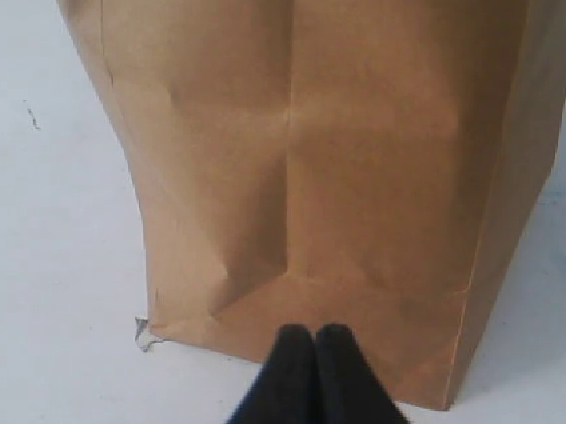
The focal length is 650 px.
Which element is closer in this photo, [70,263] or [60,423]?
[60,423]

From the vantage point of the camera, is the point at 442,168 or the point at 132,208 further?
the point at 132,208

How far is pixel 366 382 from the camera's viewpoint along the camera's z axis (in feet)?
0.308

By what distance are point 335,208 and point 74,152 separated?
25.8 centimetres

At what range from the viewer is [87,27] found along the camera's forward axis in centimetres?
25.2

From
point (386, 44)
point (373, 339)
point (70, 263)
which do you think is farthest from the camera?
point (70, 263)

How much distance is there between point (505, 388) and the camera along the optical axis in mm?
306

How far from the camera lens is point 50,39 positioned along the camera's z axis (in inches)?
23.14

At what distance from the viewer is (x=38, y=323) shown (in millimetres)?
334

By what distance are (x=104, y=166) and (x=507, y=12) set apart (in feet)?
0.984

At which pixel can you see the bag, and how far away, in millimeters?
[319,110], 240 millimeters

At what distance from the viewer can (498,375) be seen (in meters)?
0.311

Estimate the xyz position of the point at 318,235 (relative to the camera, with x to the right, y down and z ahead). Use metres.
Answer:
(0.014, 0.009, 0.264)

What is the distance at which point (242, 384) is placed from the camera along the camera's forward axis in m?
0.292

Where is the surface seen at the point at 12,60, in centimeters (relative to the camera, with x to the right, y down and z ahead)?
(-22.4, -12.6, 55.5)

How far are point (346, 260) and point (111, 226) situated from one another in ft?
0.589

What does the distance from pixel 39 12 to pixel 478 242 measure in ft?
1.735

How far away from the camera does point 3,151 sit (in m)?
0.450
